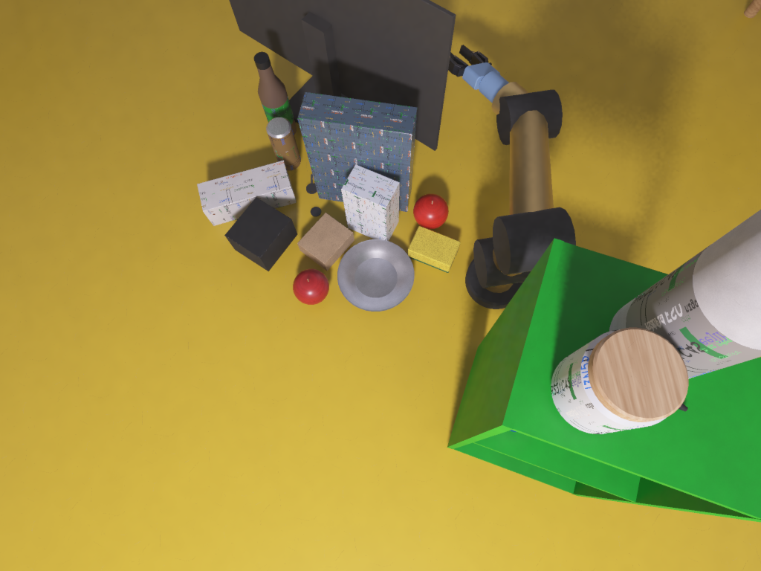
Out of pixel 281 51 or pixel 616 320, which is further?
pixel 281 51

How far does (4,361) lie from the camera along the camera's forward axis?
107.2cm

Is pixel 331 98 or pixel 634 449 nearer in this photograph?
pixel 634 449

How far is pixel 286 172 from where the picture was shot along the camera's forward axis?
1.12 m

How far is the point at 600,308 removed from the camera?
1.753 ft

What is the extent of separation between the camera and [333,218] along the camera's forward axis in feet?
3.67

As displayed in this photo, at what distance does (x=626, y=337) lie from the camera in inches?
16.22

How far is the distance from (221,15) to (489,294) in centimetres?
102.0

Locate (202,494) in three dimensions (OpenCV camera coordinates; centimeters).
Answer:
(-33.5, 39.4, 97.8)

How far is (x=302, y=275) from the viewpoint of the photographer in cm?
105.1

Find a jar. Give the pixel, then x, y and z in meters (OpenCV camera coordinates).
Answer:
[620,382], at (0.185, 0.075, 0.400)

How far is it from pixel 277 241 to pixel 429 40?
485 millimetres

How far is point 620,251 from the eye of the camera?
1124mm

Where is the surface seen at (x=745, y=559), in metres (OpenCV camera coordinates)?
(0.649, 0.487, 0.923)

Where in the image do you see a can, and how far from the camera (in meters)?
(284,142), 1.103 meters

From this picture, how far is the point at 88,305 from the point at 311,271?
492 millimetres

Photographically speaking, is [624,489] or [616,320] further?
[624,489]

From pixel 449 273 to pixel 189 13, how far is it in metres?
0.99

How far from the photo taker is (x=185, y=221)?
1.17 meters
